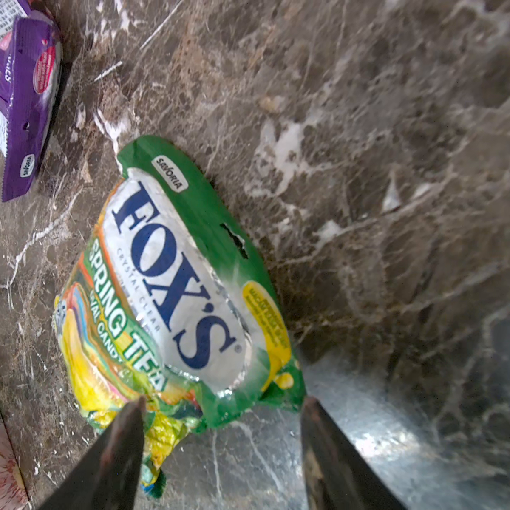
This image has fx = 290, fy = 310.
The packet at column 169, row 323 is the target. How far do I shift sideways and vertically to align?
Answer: left by 0.7 inches, up by 0.8 inches
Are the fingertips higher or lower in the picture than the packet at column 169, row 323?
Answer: lower
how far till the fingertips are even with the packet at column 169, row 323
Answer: 0.8 inches
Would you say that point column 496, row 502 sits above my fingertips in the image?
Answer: no
